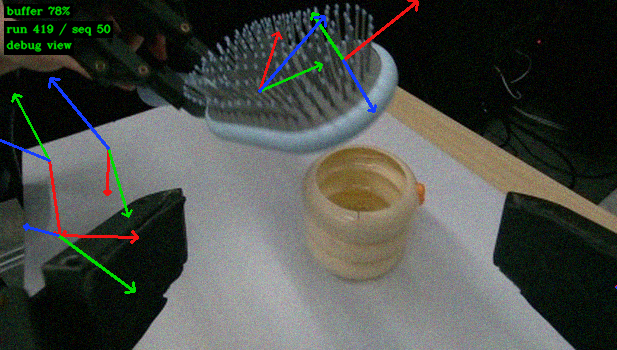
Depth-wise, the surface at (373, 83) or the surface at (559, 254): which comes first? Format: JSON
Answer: {"value": "surface at (559, 254)"}
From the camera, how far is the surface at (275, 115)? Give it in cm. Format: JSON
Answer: {"value_cm": 14.3}
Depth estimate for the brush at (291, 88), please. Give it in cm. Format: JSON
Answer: {"value_cm": 14.0}
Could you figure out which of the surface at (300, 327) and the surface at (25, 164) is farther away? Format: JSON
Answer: {"value": "surface at (25, 164)"}
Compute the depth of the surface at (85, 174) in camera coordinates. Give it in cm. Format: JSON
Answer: {"value_cm": 43.4}
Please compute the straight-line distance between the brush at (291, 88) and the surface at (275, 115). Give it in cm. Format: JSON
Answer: {"value_cm": 1.4}
